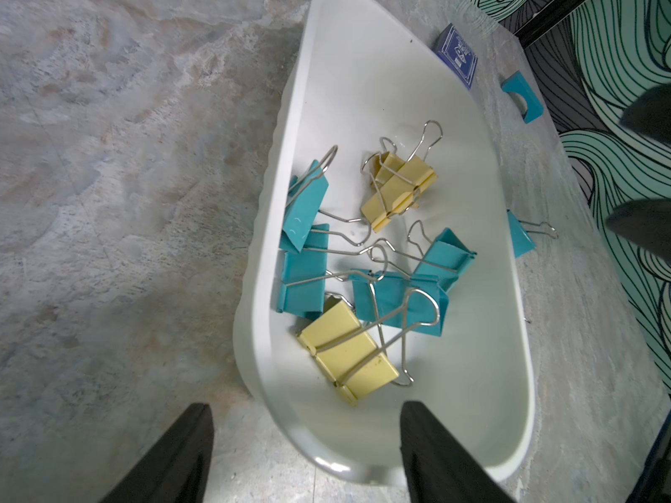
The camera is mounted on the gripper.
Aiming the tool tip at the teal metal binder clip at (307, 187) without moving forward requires 0 mm right and 48 mm up.
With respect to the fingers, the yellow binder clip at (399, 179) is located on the right.
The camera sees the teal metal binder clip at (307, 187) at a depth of 163 mm.
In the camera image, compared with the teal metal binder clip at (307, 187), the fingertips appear lower.
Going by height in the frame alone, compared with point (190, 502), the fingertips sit higher.
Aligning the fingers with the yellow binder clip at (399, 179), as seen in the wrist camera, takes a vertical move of 43 mm up.
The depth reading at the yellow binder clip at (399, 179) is 203 mm.
